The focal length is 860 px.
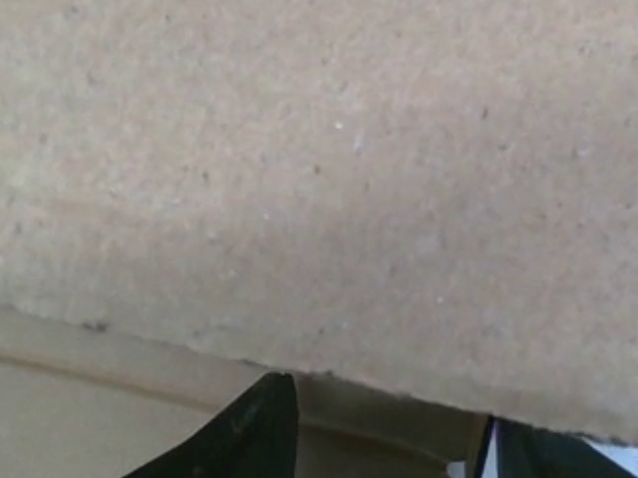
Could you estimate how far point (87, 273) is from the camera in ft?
0.187

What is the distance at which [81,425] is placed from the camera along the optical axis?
15.9 centimetres

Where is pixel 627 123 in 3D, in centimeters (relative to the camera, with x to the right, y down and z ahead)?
(2.2, -0.8, 6.0)

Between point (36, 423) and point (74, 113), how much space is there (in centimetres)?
11.3

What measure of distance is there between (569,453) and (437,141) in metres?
0.058

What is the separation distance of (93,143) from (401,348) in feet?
0.080

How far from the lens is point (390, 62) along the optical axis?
61 mm

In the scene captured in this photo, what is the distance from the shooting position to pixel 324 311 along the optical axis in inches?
2.16

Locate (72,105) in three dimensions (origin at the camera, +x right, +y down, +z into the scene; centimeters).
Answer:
(-1.6, -0.9, 6.0)

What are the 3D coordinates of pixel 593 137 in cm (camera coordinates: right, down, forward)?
(2.0, -0.7, 5.9)

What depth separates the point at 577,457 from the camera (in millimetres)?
99

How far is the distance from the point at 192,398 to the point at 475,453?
0.175 feet

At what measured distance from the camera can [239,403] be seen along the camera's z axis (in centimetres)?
12.8

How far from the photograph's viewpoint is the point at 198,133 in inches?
2.33

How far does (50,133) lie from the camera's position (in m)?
0.060

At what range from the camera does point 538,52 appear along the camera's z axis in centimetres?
6.1

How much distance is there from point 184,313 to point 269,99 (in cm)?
1.6

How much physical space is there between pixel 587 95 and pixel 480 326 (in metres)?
0.019
